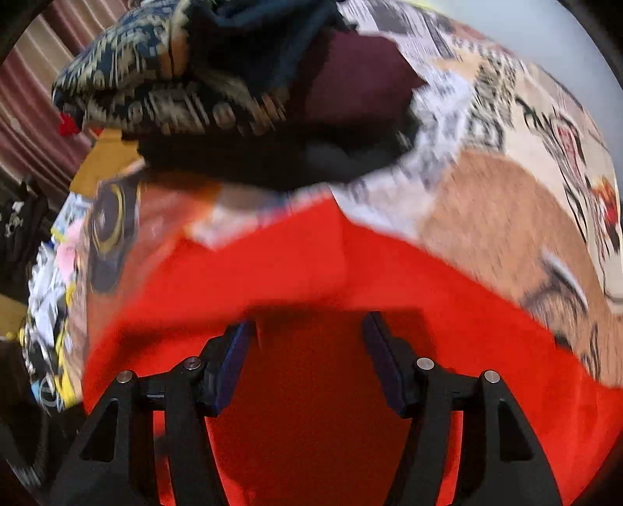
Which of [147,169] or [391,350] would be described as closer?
[391,350]

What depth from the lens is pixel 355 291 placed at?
0.423 ft

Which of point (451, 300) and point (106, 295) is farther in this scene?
point (106, 295)

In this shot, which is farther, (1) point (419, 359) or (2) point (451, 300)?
(2) point (451, 300)

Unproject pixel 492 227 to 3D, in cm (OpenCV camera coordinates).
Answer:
(13.2, -2.2, 12.9)

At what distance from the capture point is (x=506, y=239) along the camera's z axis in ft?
0.40

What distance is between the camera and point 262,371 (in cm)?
11.8

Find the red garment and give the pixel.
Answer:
[312, 265]

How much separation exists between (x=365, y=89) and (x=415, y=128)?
78 millimetres

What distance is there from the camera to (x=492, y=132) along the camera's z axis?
15.2cm

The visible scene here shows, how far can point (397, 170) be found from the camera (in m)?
0.16

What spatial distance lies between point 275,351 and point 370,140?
0.501 ft

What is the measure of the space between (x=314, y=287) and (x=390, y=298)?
43mm

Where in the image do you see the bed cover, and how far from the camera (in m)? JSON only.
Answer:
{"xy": [506, 214], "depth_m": 0.127}

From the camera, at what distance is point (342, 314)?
12.6 cm

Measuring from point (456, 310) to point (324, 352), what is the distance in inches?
3.12

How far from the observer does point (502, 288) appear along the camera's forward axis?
0.380 ft

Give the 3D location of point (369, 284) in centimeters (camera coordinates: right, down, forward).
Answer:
(3.7, 1.5, 13.0)

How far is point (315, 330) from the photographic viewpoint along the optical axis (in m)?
0.12
